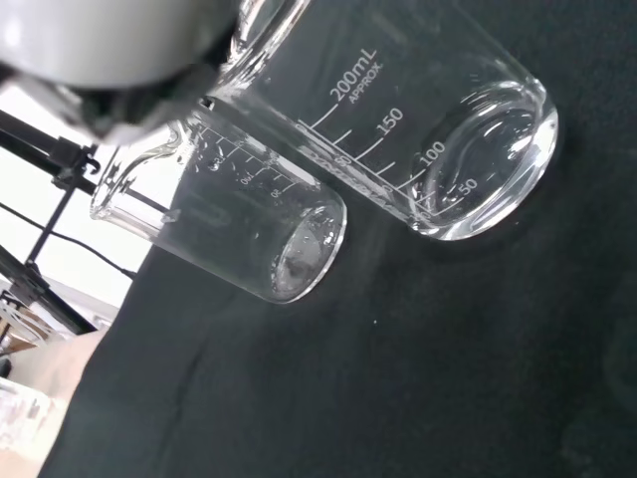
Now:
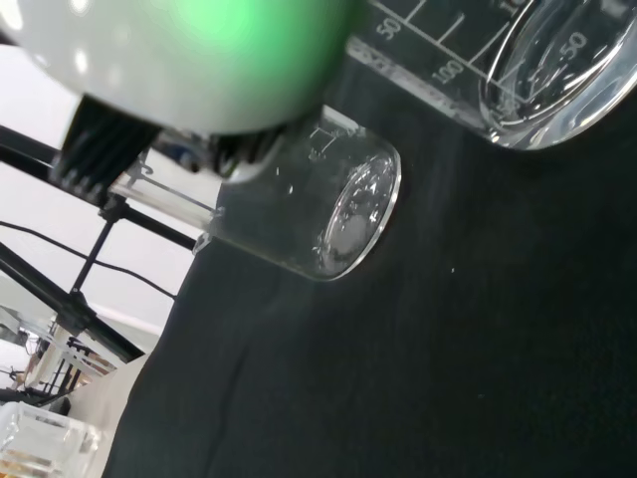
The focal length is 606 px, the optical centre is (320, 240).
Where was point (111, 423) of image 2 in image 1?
[61, 393]
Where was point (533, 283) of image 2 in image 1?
[428, 344]
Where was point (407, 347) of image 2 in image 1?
[336, 374]
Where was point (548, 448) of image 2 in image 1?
[421, 465]
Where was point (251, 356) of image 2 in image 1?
[206, 355]
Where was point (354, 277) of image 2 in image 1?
[301, 305]
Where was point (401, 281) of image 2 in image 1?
[337, 318]
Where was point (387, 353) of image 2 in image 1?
[321, 375]
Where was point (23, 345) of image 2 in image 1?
out of view
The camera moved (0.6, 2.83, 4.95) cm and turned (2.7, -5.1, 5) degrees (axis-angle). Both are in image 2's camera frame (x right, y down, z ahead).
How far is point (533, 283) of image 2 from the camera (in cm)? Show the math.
In image 1: (428, 344)
Lens distortion: small
Without the rotation = (428, 344) rotated by (-2.7, 5.1, -5) degrees = (496, 364)
Shift in y = 364 - 283 = 81 px
Pixels from centre = 364 - 240 = 124 px
Depth = (focal length * move down - pixels from centre * move ahead) / shift = (606 * 2.83 - 124 * 4.95) / 81 = (1714.98 - 613.8) / 81 = 1101.18 / 81 = 13.6 cm
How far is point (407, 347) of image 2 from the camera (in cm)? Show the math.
In image 1: (336, 374)
Lens distortion: small
Without the rotation = (336, 374) rotated by (-2.7, 5.1, -5) degrees = (404, 401)
Shift in y = 401 - 347 = 54 px
Pixels from centre = 401 - 240 = 161 px
Depth = (focal length * move down - pixels from centre * move ahead) / shift = (606 * 2.83 - 161 * 4.95) / 54 = (1714.98 - 796.95) / 54 = 918.03 / 54 = 17.0 cm
